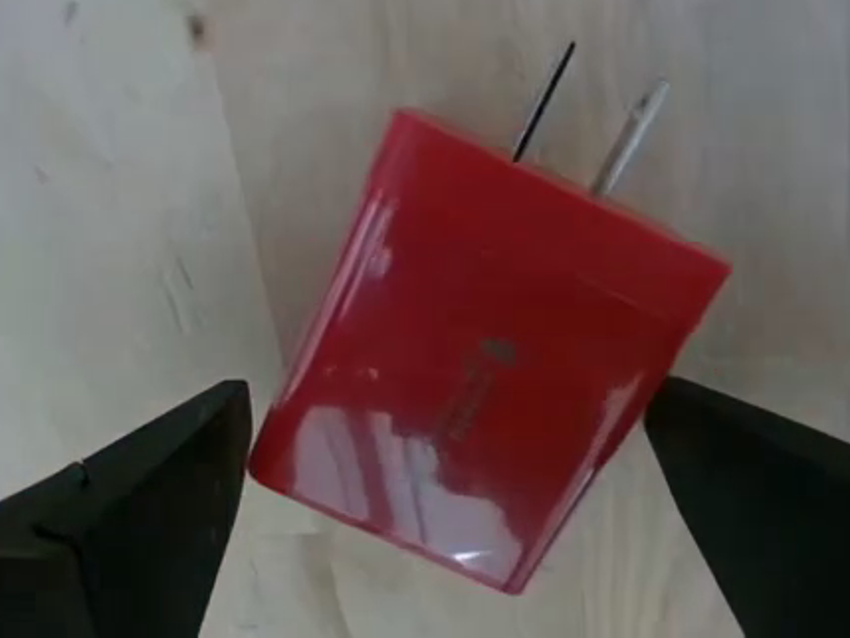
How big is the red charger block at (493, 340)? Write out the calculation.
Physical span ≈ 5.8 cm
Edges: (399, 545), (567, 182)
Apparent span = √((567 - 399)² + (545 - 182)²) = 400 px
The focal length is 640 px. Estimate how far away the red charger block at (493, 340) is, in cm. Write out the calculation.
Depth = focal length × physical span / apparent span = 640 × 5.8 / 400 = 9.3 cm
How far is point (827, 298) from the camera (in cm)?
10.2
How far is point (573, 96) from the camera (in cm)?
9.8
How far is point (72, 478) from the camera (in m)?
0.071
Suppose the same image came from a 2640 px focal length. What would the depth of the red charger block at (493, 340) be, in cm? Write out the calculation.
Depth = focal length × physical span / apparent span = 2640 × 5.8 / 400 = 38.3 cm
